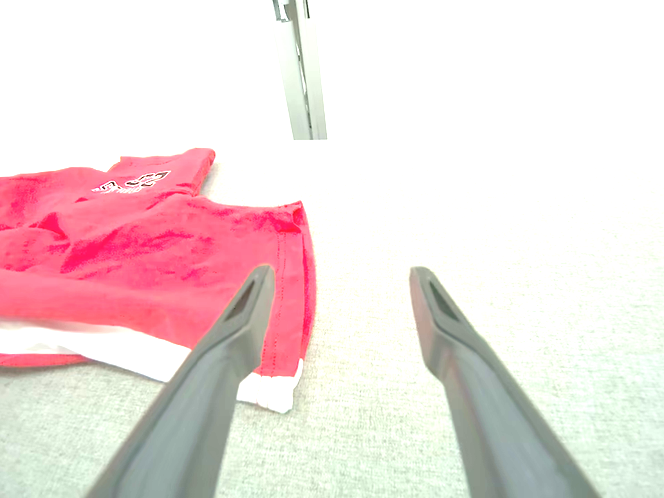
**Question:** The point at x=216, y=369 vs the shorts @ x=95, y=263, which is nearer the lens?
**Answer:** The point at x=216, y=369

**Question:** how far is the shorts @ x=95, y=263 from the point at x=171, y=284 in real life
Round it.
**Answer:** About 0.06 m

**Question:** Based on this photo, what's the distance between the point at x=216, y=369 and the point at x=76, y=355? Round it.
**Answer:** About 0.17 m

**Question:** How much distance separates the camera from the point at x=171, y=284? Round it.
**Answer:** About 0.21 m

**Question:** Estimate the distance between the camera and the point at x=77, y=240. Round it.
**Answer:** About 0.23 m

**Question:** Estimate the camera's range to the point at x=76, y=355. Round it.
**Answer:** About 0.19 m

